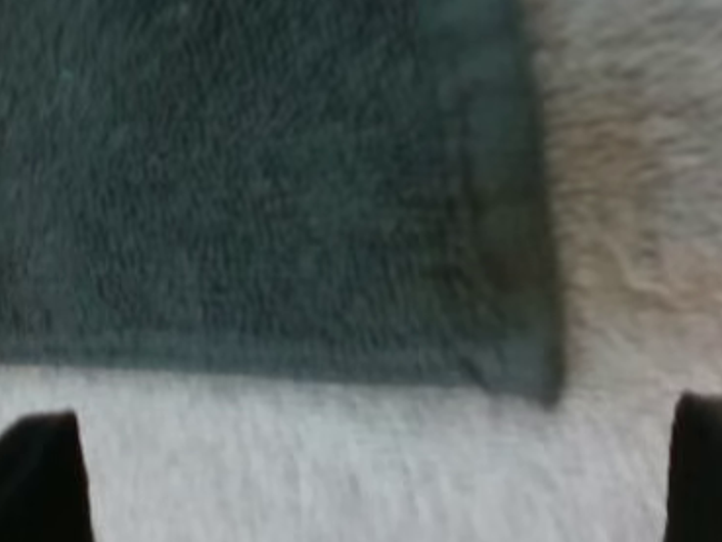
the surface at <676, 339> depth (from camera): 0.159 meters
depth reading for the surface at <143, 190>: 0.199 meters
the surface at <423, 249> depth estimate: 0.175 meters
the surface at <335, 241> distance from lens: 0.182 meters
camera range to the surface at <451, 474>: 0.188 meters
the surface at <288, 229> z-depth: 0.186 meters
